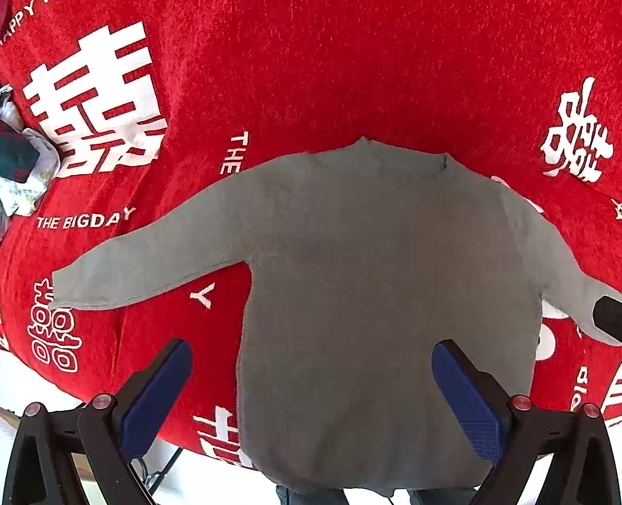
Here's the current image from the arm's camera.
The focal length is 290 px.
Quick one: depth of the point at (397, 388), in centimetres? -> I'd say 29.4 centimetres.
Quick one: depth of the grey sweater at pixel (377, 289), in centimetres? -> I'd say 33.9 centimetres.
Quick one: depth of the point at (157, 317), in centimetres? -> I'd say 35.7 centimetres.
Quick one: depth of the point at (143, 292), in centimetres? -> I'd say 36.8 centimetres.
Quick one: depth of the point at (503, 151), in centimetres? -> I'd say 36.1 centimetres.
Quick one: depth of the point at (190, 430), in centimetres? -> I'd say 31.7 centimetres.
